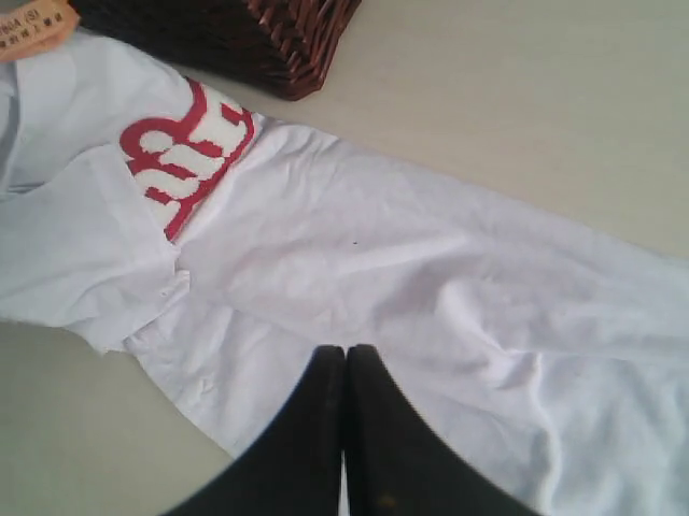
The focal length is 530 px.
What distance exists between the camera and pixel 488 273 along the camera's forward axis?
0.314 meters

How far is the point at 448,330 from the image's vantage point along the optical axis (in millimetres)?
310

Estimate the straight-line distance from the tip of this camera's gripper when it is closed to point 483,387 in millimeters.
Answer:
198

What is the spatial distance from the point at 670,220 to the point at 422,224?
5.37 inches

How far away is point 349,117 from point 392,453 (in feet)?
1.091

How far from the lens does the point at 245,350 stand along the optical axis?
34.3 centimetres

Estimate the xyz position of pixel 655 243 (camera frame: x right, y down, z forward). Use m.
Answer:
(0.173, 0.003, 0.296)

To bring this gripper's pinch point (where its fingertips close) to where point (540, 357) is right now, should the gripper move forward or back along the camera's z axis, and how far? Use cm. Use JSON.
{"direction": "forward", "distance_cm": 17.1}

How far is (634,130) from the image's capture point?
318mm

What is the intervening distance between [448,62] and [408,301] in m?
0.172

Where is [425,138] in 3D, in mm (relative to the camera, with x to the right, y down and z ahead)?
(57, -68, 361)

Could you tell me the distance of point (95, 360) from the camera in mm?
395

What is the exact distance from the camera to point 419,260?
1.076 feet

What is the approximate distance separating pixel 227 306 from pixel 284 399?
7.3 centimetres

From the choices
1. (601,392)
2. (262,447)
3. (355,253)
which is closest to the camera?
(262,447)

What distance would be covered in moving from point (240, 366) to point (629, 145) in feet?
0.895

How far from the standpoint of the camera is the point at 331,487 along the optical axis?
0.066 m

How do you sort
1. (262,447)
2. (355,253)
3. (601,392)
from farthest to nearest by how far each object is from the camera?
1. (355,253)
2. (601,392)
3. (262,447)

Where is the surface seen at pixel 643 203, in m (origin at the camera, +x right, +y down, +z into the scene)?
(0.170, -0.019, 0.304)

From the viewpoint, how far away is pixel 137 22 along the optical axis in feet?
1.312

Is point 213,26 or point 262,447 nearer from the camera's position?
point 262,447

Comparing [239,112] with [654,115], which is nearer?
[654,115]

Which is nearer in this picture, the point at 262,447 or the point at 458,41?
the point at 262,447

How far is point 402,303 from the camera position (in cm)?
32.3

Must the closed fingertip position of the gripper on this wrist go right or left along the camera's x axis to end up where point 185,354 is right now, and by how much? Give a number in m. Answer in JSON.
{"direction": "left", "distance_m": 0.104}

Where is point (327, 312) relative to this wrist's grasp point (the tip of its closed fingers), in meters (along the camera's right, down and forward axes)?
(-0.009, 0.015, 0.214)

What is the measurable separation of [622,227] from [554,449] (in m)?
0.129
